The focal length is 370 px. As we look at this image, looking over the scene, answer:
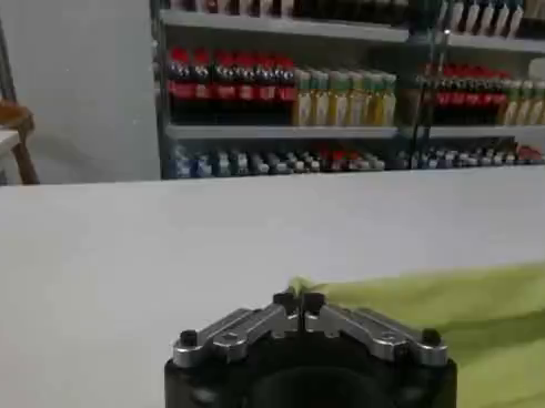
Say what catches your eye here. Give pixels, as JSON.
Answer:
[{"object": "green cloth", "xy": [497, 323]}]

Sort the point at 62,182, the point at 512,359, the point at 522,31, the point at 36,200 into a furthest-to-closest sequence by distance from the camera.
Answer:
the point at 62,182
the point at 522,31
the point at 36,200
the point at 512,359

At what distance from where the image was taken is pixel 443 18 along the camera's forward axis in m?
1.241

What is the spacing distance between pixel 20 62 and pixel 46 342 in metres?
1.714

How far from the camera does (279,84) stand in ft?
4.275

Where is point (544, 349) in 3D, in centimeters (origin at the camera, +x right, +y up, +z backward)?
(19.9, -10.7, -26.2)

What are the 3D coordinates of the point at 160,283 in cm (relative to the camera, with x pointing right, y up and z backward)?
(-10.3, -7.3, -33.7)

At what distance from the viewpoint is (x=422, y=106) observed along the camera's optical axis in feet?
4.456

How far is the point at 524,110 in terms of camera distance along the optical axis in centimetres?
162.9

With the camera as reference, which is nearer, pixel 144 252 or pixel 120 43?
pixel 144 252

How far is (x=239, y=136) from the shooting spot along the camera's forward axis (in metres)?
1.289

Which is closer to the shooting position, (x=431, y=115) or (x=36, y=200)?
(x=36, y=200)

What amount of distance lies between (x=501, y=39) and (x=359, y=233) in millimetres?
1457

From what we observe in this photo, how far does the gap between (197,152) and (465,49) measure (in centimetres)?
136.2

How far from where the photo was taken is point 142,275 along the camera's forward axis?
0.347 m

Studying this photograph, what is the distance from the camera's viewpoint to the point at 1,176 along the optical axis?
80.9cm

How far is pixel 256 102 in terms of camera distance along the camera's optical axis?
4.293 feet

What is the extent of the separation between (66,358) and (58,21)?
1.712m
